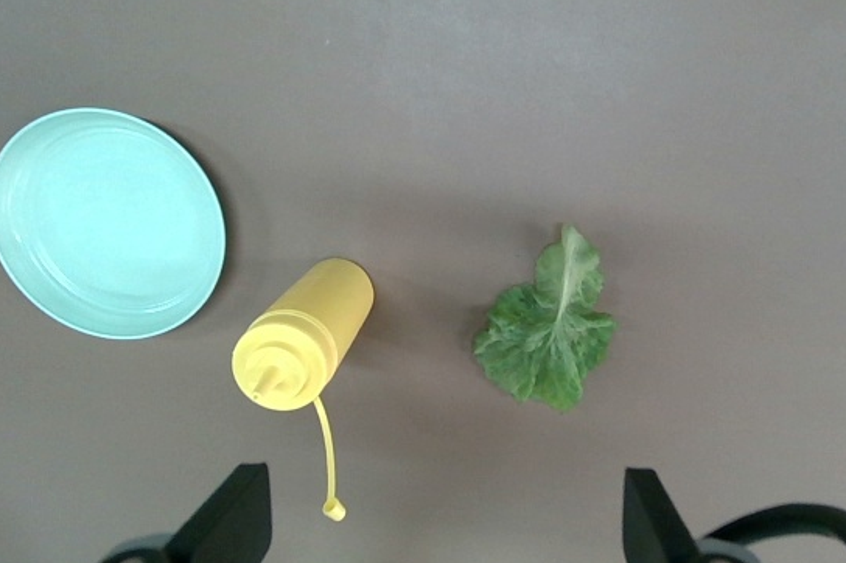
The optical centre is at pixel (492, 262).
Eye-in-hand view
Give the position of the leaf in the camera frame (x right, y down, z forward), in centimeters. (4.7, 6.7, 53.9)
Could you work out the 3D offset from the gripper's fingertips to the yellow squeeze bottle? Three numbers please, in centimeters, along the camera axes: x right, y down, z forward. (-11.5, -0.3, 20.9)
